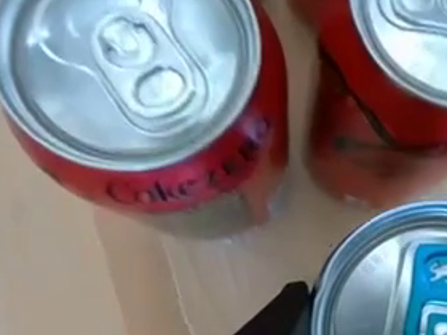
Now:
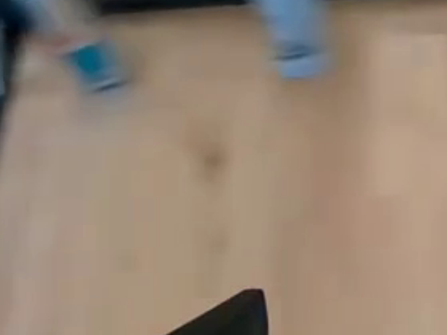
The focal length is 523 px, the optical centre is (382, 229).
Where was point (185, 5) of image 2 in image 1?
out of view
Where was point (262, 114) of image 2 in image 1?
out of view
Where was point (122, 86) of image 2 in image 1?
out of view
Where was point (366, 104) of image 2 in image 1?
out of view
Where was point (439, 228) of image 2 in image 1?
out of view
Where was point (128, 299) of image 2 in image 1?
out of view
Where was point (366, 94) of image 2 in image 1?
out of view
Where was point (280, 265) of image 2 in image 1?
out of view
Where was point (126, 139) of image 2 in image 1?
out of view
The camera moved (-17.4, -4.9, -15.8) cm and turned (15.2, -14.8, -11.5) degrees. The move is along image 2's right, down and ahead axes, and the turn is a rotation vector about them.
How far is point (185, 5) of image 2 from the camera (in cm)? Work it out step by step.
Match in image 1: out of view, so can't triangulate
Depth ≈ 57.8 cm
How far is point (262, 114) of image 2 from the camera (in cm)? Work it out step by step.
Match in image 1: out of view, so can't triangulate
Depth ≈ 52.8 cm
